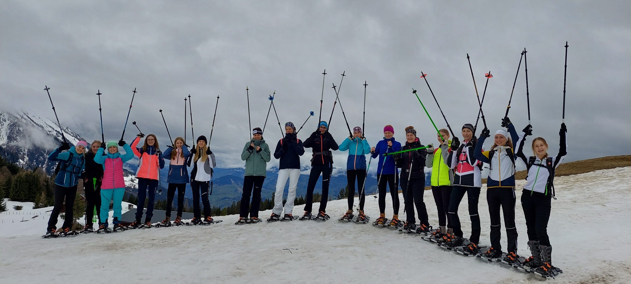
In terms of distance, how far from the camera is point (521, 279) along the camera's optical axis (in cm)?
451

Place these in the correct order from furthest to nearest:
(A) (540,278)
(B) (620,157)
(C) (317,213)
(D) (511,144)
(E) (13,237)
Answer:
1. (B) (620,157)
2. (C) (317,213)
3. (E) (13,237)
4. (D) (511,144)
5. (A) (540,278)

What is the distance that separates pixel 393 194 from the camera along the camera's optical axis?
7.87 m

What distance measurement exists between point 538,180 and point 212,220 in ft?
25.9

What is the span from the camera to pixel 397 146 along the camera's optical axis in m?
8.01

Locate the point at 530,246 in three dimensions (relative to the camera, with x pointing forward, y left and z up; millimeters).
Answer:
(4980, -3503, -1697)

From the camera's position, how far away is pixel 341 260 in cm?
511

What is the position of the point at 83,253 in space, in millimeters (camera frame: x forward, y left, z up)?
(5441, 4118, -1980)

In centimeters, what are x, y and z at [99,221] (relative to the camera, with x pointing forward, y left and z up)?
(769, 543, -200)

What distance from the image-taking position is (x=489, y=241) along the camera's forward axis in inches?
266

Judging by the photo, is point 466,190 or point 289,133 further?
point 289,133

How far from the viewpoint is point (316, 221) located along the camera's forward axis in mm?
8641

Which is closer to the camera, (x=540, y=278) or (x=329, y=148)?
(x=540, y=278)

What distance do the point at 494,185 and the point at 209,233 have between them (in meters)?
6.10

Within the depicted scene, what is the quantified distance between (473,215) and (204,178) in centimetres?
663

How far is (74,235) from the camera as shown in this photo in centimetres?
711

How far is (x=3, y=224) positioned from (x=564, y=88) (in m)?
56.9

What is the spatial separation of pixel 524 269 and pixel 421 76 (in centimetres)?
508

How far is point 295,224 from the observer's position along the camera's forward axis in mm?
8156

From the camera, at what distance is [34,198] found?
208 feet

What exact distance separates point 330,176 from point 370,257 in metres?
3.52

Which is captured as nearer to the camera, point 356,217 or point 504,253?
point 504,253

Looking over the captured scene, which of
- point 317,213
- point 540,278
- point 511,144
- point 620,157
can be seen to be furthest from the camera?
point 620,157
